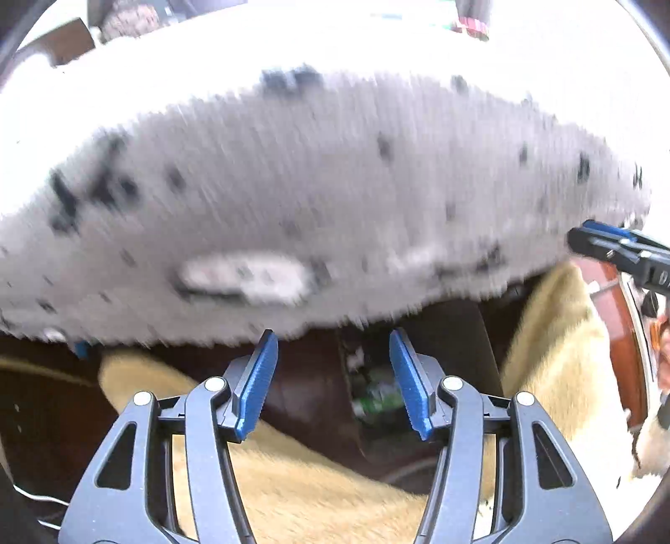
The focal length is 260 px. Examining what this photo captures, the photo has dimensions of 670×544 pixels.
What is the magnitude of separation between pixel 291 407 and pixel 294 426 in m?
0.036

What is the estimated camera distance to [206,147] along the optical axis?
0.103 meters

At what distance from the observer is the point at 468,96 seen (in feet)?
0.371

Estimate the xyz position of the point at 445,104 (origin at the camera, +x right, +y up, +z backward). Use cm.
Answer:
(6.1, 9.2, -11.3)

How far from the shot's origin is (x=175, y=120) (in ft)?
0.311

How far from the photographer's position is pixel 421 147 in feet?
0.399

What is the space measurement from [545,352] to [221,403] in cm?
42.4

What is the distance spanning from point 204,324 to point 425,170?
0.210 meters

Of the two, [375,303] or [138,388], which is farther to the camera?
[138,388]

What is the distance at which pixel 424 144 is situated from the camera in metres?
0.121

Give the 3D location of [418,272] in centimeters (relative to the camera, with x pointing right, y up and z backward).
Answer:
(6.8, -0.2, -20.7)

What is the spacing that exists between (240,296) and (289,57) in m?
0.163

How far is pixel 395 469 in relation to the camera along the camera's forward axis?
1.118 ft

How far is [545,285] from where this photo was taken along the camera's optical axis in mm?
439

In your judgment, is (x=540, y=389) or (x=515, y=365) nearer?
(x=540, y=389)

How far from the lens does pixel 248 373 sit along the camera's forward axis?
8.6 cm

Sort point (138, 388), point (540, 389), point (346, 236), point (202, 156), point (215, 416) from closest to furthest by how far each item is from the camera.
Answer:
1. point (215, 416)
2. point (202, 156)
3. point (346, 236)
4. point (540, 389)
5. point (138, 388)

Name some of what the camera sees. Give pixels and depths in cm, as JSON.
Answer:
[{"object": "white speckled tabletop", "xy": [314, 188], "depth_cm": 12.6}, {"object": "dark brown bin", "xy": [318, 401], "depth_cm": 41.7}]
